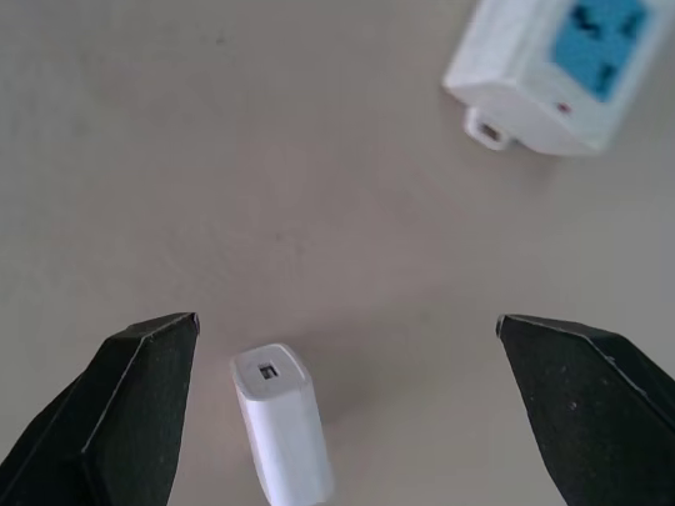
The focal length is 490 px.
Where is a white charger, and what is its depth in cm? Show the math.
Position in the image: (280, 427)
Edge pixels: (249, 437), (320, 419)
Size in pixels = sqrt((320 - 249)^2 + (437 - 419)^2) = 73 px
Physical size ≈ 2.5 cm
Distance = focal length * physical size / size in pixels = 490 * 2.5 / 73 = 16.8 cm
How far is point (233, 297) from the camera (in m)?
0.19
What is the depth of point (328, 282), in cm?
20.4
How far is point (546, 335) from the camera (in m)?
0.09
